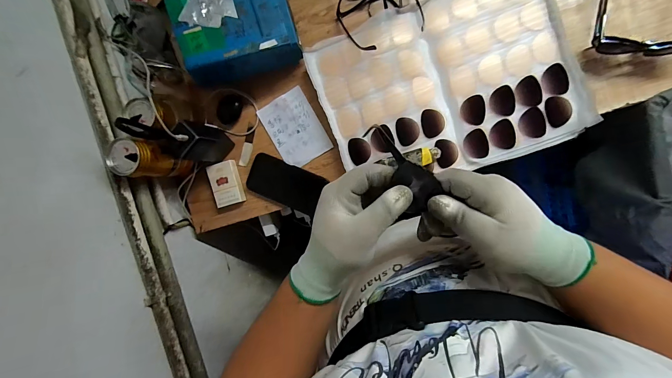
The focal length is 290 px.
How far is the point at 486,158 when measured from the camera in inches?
20.33

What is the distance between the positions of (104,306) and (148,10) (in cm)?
57.0

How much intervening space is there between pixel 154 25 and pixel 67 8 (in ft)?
0.43

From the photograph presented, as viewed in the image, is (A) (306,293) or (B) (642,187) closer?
(A) (306,293)

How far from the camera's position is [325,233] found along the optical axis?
0.881 ft

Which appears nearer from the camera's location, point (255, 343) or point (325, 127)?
point (255, 343)

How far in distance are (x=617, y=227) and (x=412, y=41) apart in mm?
548

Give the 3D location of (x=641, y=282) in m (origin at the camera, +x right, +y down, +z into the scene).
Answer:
(0.264, 0.081, 0.250)

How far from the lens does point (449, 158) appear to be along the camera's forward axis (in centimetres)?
52.3

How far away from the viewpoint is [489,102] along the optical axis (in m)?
0.51

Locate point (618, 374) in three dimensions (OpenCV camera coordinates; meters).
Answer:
(0.179, 0.117, 0.183)

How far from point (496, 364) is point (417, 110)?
1.362 feet

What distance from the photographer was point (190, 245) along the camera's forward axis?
25.20 inches

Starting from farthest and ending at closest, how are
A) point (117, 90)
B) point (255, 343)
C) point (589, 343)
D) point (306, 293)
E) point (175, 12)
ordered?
point (117, 90) → point (175, 12) → point (255, 343) → point (306, 293) → point (589, 343)

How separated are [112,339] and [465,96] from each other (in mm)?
699

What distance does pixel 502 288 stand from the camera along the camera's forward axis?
0.944 feet

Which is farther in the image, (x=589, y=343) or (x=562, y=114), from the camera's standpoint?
(x=562, y=114)

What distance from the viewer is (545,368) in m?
0.20

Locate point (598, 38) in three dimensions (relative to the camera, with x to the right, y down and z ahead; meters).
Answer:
(0.426, -0.243, 0.468)

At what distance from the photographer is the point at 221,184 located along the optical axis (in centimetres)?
60.8

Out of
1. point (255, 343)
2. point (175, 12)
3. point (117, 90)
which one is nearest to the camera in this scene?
point (255, 343)

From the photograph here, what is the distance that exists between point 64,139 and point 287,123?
1.173 feet

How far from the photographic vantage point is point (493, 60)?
1.639 ft
